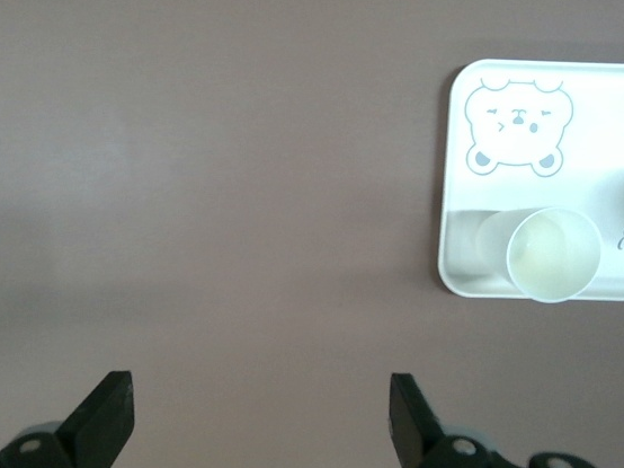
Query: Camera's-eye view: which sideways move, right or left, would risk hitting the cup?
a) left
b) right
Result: b
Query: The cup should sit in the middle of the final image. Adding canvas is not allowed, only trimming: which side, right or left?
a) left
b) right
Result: a
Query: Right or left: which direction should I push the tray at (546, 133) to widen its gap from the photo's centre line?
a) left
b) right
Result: b
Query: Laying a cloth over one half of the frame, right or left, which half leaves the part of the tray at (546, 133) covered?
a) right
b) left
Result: a
